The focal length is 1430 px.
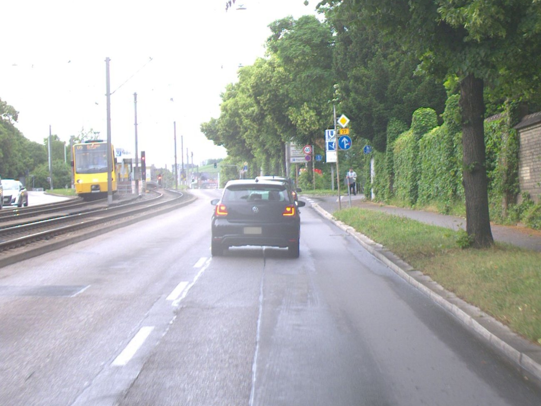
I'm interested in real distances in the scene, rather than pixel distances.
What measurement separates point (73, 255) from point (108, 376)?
14.4 metres

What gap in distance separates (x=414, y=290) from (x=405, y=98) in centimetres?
4302

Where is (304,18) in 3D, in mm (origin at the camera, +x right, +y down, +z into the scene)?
(1756, -9523, 74243)

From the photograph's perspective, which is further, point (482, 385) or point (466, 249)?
point (466, 249)

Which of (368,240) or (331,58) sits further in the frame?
(331,58)

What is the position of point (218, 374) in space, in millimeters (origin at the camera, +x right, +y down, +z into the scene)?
(-389, 1266, 10622)

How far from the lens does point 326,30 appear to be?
72.6 metres

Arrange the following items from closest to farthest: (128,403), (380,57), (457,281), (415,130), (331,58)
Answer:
(128,403)
(457,281)
(415,130)
(380,57)
(331,58)

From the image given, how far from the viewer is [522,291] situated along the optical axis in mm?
15132

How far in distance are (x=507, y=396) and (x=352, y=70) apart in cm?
5562

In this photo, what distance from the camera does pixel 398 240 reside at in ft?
90.4

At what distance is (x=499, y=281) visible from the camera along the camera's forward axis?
16463 millimetres

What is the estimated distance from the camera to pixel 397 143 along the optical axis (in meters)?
62.8

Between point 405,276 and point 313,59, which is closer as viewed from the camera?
point 405,276

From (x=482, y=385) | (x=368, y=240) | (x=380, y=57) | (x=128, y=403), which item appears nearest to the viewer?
(x=128, y=403)

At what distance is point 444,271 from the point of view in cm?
1960

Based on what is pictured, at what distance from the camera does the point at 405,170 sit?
60.2 meters

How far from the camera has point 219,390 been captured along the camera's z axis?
9.87 m

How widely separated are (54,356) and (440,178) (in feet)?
124

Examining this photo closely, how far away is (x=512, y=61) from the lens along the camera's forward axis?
2623 cm

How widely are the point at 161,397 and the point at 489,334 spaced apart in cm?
471

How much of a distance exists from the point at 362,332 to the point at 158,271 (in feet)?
25.8

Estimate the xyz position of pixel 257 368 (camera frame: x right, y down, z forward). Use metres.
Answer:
(-0.10, 1.27, 11.05)
